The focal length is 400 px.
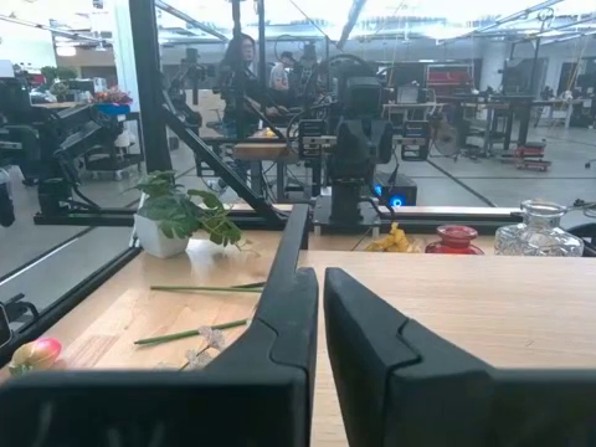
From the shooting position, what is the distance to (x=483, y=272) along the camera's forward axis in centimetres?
24.0

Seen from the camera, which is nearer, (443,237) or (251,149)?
(443,237)

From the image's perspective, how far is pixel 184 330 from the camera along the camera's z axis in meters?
0.445

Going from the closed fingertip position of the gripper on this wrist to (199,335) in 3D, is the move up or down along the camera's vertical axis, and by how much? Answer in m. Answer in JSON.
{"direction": "down", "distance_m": 0.105}

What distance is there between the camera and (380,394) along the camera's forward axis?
0.066 m

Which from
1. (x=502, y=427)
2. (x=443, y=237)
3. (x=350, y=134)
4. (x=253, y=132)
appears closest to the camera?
(x=502, y=427)

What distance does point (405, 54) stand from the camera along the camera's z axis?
410.6 cm

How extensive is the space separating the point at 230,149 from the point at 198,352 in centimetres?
177.5

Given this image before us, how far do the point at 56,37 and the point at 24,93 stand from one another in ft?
14.822

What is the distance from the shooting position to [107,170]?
14.974 ft

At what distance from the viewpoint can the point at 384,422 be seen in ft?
0.217

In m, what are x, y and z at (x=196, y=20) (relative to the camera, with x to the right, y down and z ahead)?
(-0.827, -1.656, 3.230)

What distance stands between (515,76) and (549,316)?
16.281 feet

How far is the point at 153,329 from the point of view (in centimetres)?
44.8

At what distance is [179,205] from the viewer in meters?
0.594

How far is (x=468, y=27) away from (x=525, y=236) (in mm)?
4405

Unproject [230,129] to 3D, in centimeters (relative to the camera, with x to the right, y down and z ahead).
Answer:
(-38.5, -53.2, 226.7)

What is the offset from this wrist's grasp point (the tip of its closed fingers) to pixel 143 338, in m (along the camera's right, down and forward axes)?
(-0.175, 0.107, 0.323)

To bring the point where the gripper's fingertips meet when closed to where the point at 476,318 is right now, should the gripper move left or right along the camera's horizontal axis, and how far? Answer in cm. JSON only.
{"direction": "right", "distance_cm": 7.6}

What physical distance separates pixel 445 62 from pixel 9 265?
4.237 meters

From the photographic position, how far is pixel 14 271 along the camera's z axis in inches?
96.83

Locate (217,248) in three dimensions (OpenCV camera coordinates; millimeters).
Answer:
(-138, 43, 686)

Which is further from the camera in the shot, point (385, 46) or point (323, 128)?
point (385, 46)

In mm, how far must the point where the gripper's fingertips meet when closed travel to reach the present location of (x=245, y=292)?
435

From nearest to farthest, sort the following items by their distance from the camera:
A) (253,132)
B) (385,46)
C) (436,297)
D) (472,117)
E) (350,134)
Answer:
1. (436,297)
2. (350,134)
3. (253,132)
4. (385,46)
5. (472,117)

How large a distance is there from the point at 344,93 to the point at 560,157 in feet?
17.326

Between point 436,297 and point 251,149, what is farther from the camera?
point 251,149
